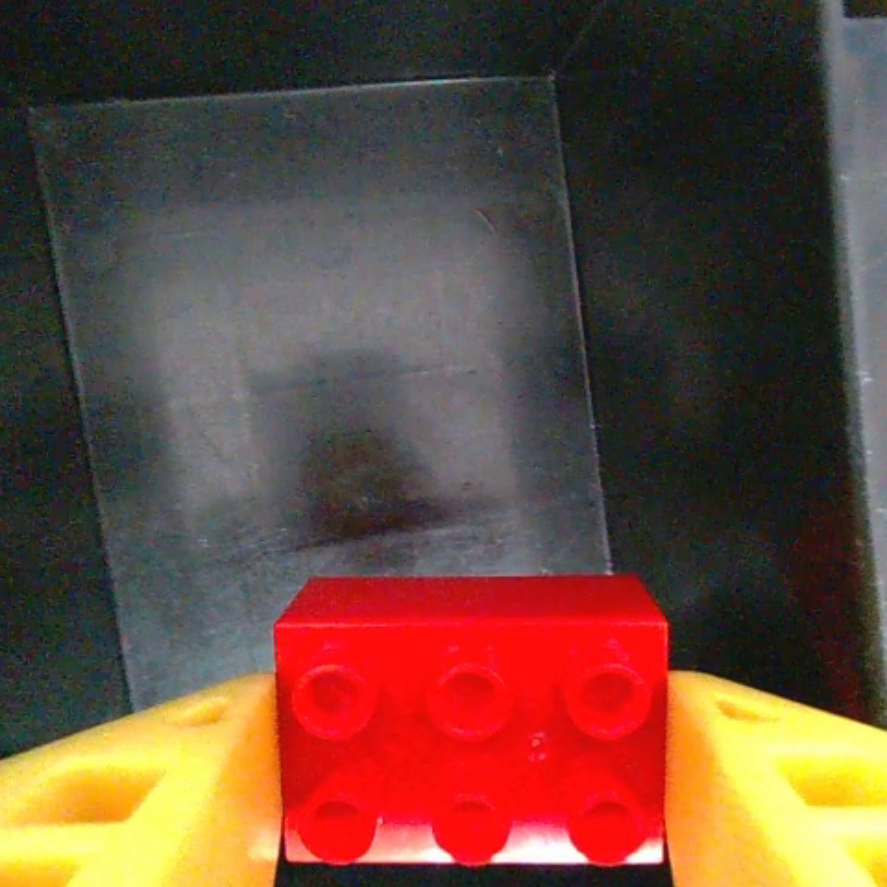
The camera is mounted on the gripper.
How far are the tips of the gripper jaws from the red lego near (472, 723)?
Roughly 10 mm.
